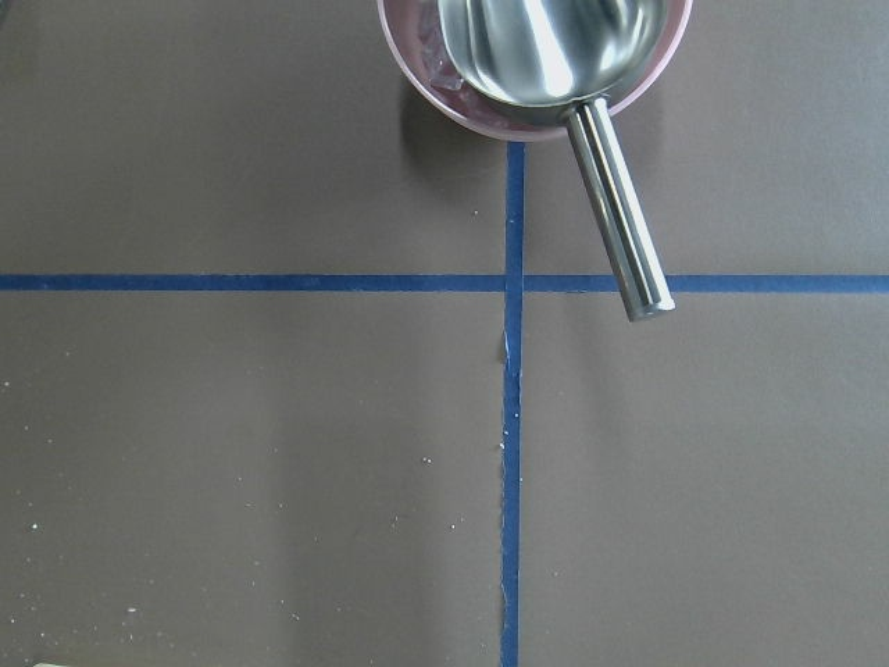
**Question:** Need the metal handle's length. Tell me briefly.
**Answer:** Around 9.4 cm long.

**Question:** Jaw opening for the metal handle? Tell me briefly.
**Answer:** 1.8 cm or so.

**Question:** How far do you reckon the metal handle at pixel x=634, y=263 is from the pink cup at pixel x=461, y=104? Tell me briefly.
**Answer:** That's roughly 13.0 cm.

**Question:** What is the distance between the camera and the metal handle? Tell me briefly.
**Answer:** Around 25.9 cm.

